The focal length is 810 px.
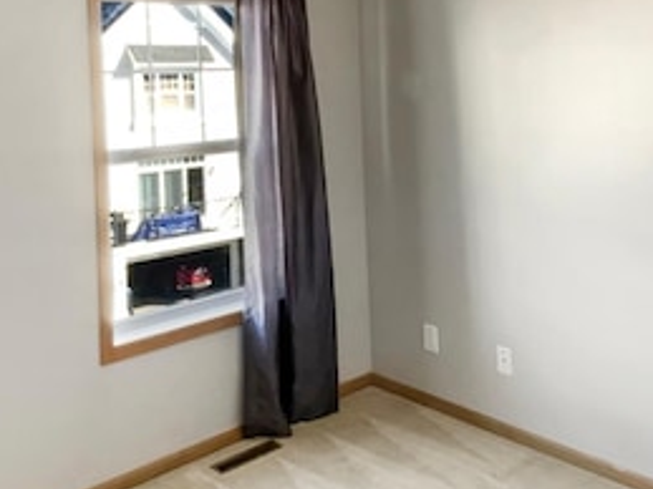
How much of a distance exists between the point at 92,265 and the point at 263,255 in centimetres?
76

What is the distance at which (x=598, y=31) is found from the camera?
2973 millimetres

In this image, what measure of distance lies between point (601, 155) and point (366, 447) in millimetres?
1506

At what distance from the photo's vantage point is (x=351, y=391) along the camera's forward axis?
3.98 m

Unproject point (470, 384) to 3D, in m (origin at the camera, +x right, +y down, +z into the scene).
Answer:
(0.63, 0.62, 3.65)

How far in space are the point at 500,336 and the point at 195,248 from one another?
1.36 metres

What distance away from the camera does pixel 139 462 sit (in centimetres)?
317

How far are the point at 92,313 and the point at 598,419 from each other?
6.47ft

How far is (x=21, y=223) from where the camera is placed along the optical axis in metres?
2.74

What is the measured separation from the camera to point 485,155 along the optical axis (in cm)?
342

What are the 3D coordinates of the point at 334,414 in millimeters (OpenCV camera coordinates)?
(29, 776, 3732)

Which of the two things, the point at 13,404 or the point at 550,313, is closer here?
the point at 13,404

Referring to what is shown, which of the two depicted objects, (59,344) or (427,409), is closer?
(59,344)

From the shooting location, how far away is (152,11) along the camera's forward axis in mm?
3262

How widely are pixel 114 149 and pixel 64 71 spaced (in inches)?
16.2

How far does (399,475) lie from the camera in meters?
3.19

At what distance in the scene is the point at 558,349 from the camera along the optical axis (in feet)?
10.8

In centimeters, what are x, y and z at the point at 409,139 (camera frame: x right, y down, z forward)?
(37, -48, 371)

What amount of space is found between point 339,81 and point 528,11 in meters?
0.96

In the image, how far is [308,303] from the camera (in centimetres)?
355
